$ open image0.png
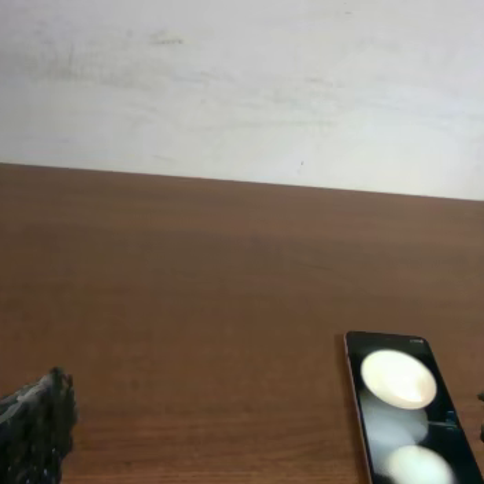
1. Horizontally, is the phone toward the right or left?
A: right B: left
A
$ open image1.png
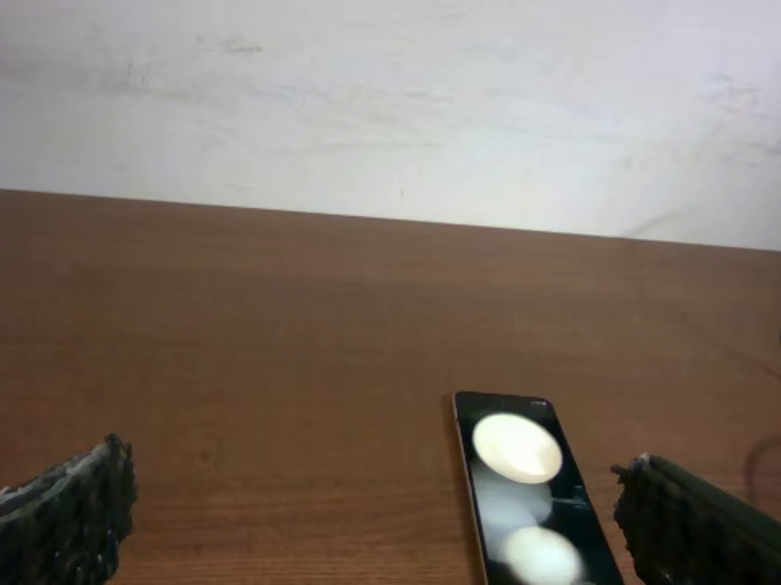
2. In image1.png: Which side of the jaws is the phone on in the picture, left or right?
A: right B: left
A
